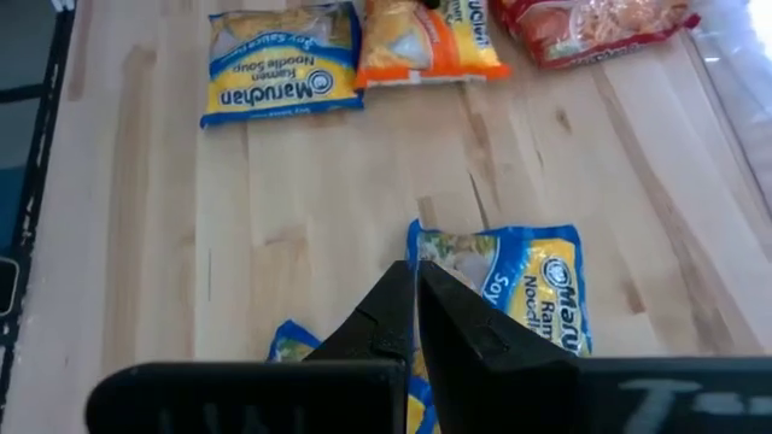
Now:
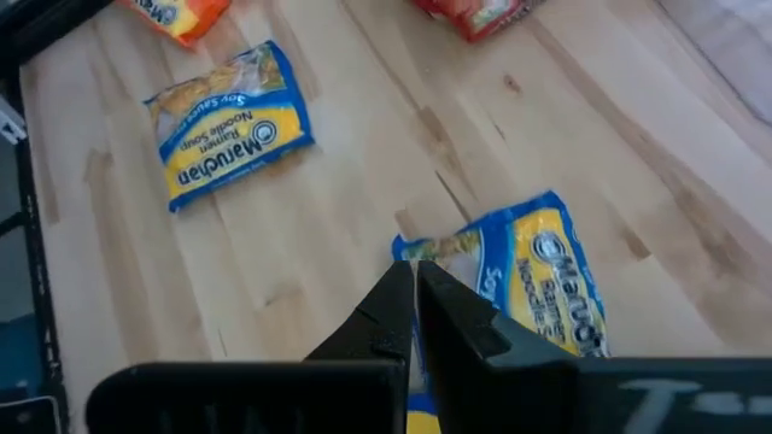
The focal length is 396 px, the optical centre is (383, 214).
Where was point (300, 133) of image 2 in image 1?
[353, 95]
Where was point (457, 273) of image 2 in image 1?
[465, 272]
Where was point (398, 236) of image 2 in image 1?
[416, 221]
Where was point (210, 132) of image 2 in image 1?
[268, 63]
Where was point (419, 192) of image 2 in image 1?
[448, 187]
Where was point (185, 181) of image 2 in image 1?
[226, 101]
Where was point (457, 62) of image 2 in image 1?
[520, 83]
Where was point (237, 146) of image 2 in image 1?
[289, 85]
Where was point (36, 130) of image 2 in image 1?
[87, 7]
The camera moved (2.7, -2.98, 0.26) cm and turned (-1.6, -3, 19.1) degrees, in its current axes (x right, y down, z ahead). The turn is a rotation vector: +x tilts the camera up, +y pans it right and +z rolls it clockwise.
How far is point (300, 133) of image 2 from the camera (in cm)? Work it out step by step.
Match in image 1: (353, 95)
Lens distortion: small
Without the rotation = (353, 95) rotated by (1.6, 3, -19.1) degrees = (334, 97)
Shift in y = 97 - 133 = -36 px
Pixels from centre = 97 - 214 = -117 px
Depth = (focal length · move down - pixels from centre · move ahead) / shift = (396 · (-2.98) - (-117) · 0.26) / (-36) = (-1180.08 - (-30.42)) / (-36) = -1149.66 / (-36) = 31.9 cm
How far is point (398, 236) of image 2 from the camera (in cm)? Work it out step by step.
Match in image 1: (416, 221)
Lens distortion: small
Without the rotation = (416, 221) rotated by (1.6, 3, -19.1) degrees = (435, 195)
Shift in y = 195 - 236 = -41 px
Pixels from centre = 195 - 214 = -19 px
Depth = (focal length · move down - pixels from centre · move ahead) / shift = (396 · (-2.98) - (-19) · 0.26) / (-41) = (-1180.08 - (-4.94)) / (-41) = -1175.14 / (-41) = 28.7 cm
